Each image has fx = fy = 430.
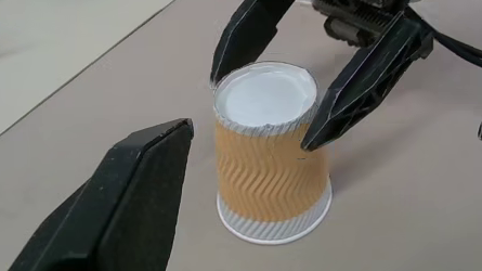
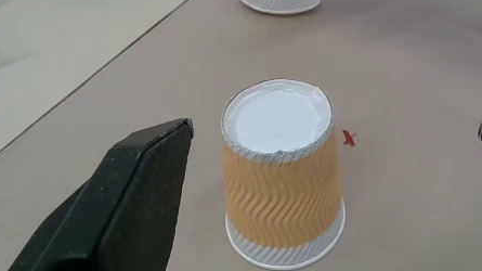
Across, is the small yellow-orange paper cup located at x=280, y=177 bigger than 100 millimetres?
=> No.
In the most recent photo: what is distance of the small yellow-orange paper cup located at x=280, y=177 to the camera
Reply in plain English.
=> From where the picture was taken, the small yellow-orange paper cup located at x=280, y=177 is about 186 millimetres away.
